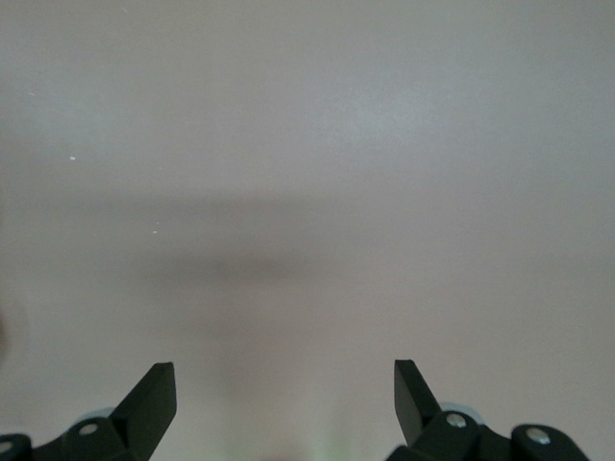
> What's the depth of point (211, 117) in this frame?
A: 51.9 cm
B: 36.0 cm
A
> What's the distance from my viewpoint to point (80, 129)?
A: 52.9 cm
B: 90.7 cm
A
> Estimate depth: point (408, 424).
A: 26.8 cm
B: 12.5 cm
B
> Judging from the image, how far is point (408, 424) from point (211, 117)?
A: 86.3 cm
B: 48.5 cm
B
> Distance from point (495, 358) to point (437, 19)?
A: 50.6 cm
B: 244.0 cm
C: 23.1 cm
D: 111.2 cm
A
